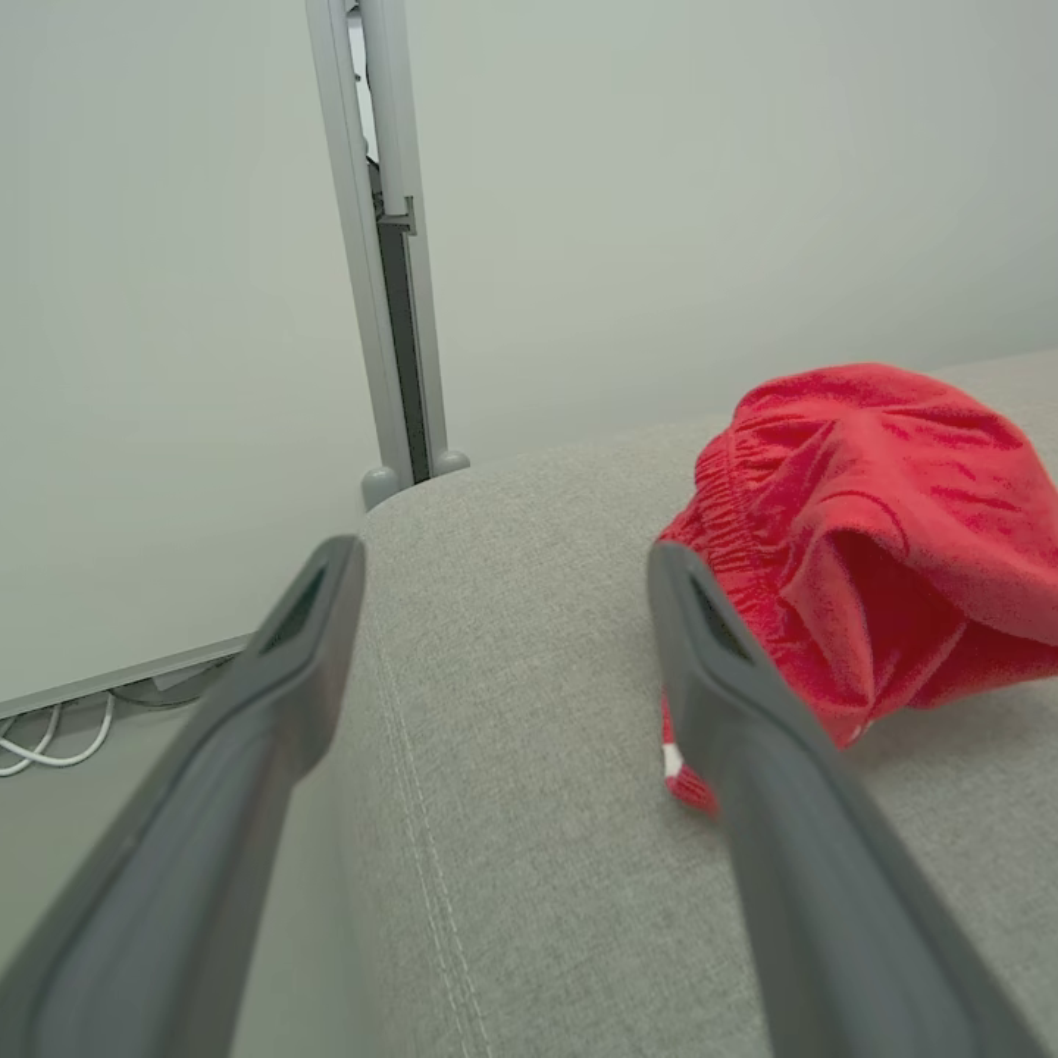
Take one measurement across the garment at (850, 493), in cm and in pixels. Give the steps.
True size ≈ 12.4 cm
Endpoints: (797, 375), (943, 701)
Size in the image = √((943 − 797)² + (701 − 375)²) = 357 px
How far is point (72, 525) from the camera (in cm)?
66.4
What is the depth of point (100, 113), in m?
0.532
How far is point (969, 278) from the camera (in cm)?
92.1
